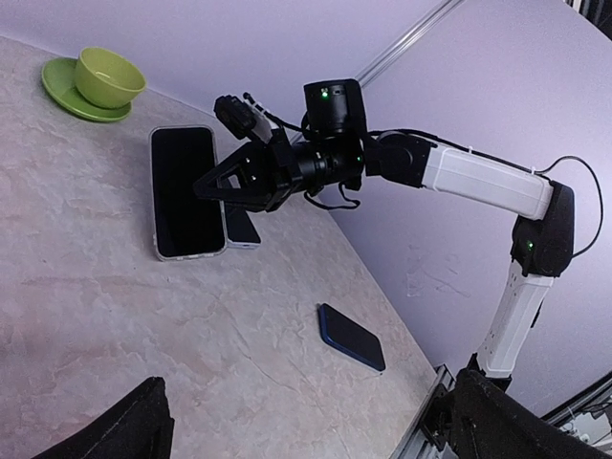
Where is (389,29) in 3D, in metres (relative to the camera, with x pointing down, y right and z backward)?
(-0.538, 0.221, -0.779)

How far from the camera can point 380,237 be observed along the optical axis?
0.854 meters

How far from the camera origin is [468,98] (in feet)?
2.468

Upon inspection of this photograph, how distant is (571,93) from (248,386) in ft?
3.000

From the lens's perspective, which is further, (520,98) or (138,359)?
(520,98)

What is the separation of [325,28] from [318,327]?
2.103ft

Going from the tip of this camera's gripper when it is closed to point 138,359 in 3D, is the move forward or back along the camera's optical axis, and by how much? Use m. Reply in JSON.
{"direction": "forward", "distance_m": 0.137}

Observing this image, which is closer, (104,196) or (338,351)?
(104,196)

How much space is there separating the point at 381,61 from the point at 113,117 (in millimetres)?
743

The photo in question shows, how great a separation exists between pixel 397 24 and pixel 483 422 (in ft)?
3.107

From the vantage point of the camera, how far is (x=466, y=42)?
0.753 metres

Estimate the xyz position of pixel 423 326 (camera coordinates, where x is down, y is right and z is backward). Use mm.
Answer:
(238, 286, -777)

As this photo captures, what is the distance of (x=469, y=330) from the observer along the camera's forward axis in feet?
2.358

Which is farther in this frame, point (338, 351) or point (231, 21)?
point (231, 21)

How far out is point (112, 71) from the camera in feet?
1.348

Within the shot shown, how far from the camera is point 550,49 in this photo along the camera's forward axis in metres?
0.630

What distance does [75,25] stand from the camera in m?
0.382

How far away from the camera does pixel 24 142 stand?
0.256 m

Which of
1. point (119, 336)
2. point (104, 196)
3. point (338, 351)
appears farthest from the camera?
point (338, 351)

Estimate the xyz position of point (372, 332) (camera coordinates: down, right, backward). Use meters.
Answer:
(0.182, 0.116, -0.576)

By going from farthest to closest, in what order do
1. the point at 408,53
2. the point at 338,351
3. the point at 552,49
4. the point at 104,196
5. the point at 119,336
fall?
the point at 408,53
the point at 552,49
the point at 338,351
the point at 104,196
the point at 119,336

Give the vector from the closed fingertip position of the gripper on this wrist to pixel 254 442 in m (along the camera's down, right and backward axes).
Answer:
(0.136, -0.047, -0.161)

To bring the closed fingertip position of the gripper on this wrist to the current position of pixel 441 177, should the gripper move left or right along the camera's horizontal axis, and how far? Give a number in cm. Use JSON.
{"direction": "right", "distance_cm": 15.6}

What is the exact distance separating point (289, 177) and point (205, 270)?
140 millimetres

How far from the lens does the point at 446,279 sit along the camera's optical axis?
2.489ft

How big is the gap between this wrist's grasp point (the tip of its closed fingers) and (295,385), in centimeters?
27.9

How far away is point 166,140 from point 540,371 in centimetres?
86.5
